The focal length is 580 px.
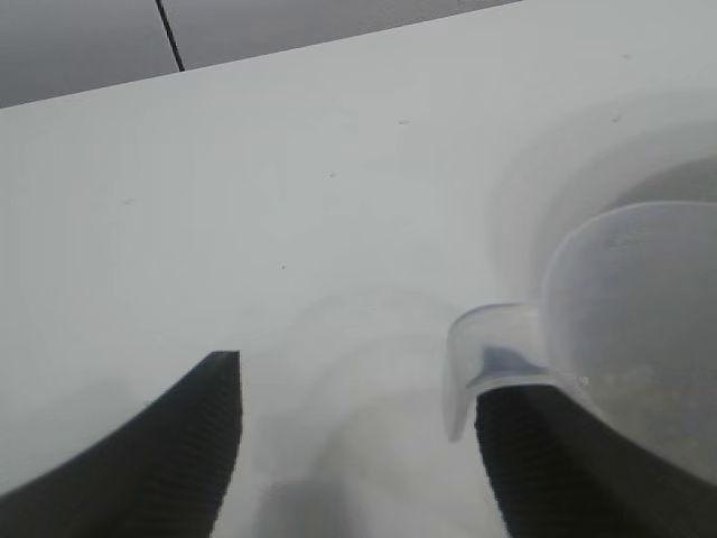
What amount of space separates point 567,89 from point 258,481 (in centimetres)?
22.8

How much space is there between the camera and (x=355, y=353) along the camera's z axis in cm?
20.8

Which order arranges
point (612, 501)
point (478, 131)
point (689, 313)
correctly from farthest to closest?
point (478, 131) → point (689, 313) → point (612, 501)

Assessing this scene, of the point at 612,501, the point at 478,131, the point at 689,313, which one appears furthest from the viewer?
the point at 478,131

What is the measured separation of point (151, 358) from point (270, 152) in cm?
11.7

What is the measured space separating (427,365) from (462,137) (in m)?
0.123

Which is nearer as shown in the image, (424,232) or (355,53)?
(424,232)

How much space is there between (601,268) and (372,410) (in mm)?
97

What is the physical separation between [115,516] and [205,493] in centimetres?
3.7

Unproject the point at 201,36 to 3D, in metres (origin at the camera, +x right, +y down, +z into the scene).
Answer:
(-0.117, -0.154, 0.417)

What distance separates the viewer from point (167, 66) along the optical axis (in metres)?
0.425

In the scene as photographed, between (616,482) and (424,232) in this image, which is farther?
(424,232)

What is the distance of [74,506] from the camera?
6.8 centimetres

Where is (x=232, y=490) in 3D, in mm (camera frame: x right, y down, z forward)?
(-42, 74, 184)

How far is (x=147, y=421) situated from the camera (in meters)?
0.091

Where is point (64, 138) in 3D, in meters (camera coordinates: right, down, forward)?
(-0.159, -0.061, 0.311)

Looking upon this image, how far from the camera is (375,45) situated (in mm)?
337

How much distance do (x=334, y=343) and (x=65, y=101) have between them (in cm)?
23.1

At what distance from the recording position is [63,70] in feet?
1.333

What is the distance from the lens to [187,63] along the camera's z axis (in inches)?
16.93

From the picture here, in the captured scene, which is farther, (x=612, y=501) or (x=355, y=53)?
(x=355, y=53)

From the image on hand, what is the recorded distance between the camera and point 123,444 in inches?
3.32

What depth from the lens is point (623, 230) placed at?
221mm
